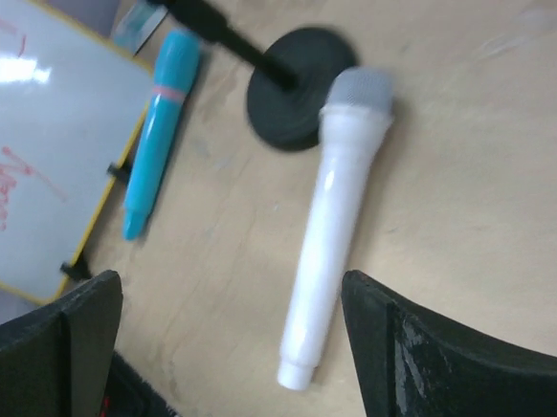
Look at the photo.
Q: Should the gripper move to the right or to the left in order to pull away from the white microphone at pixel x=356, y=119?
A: left
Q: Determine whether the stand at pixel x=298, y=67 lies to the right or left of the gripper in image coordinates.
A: right
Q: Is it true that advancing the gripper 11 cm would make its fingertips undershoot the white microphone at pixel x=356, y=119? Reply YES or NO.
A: YES.
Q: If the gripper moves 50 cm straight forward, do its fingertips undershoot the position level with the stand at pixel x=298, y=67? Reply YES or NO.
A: NO.
